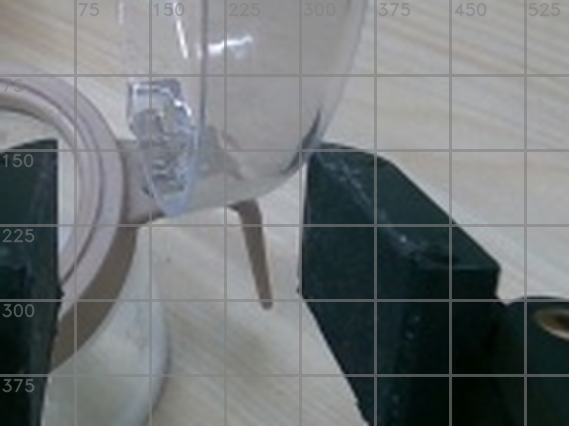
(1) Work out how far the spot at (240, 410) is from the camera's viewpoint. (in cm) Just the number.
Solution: 22.0
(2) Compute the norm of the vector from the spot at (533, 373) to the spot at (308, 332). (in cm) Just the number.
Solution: 16.5
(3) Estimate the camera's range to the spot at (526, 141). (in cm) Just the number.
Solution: 27.1
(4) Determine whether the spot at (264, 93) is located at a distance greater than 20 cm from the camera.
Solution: No.
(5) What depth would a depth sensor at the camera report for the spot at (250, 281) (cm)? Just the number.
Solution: 24.0
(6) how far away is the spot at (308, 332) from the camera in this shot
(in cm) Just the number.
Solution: 23.2
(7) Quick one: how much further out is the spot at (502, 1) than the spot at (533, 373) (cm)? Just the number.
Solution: 23.5
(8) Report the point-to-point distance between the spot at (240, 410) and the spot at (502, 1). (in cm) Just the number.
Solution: 18.9
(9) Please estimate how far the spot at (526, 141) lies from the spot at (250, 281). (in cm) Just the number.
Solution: 10.6
